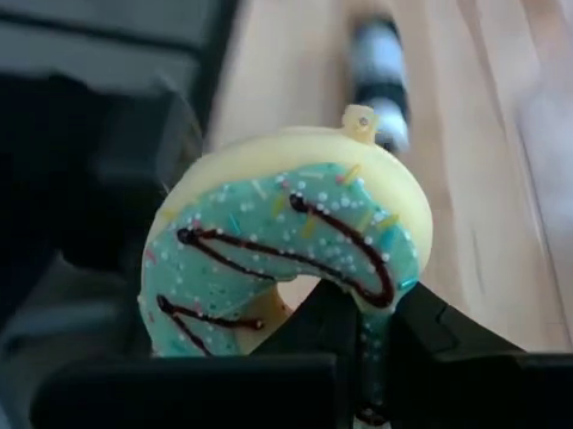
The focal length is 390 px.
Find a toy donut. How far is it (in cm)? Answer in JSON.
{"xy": [300, 203], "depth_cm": 7.7}
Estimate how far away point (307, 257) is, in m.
0.08
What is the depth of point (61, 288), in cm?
16.3
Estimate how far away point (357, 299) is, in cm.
7.7
